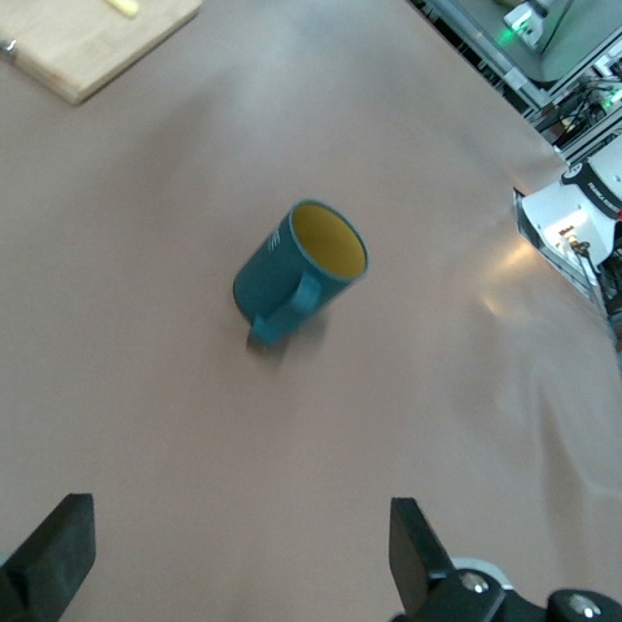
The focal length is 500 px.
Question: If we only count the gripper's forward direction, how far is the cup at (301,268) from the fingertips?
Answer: About 22.5 centimetres along the axis.

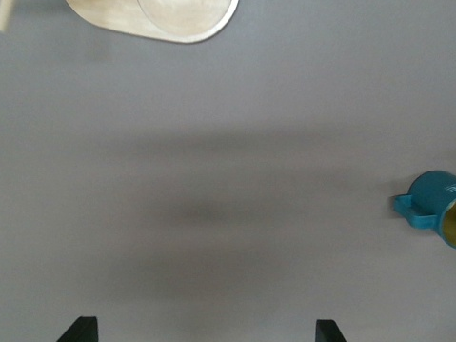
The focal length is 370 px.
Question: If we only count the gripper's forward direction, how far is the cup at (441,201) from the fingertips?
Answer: About 29.0 centimetres along the axis.

